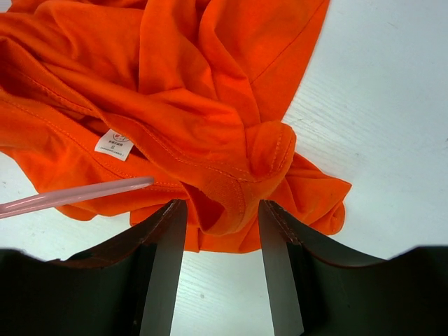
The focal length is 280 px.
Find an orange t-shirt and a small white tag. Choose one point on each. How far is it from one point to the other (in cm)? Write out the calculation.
Orange t-shirt: pixel (194, 78), depth ~ 20.9 cm
Small white tag: pixel (113, 143), depth ~ 20.5 cm
Gap across the image ~ 7.8 cm
Depth gap = 20.9 - 20.5 = 0.4 cm
Total distance = sqrt(gap across the image**2 + depth gap**2) = sqrt(7.8**2 + 0.4**2) = 7.8 cm
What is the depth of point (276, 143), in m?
0.19
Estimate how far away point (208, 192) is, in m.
0.16
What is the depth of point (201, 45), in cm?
20.1
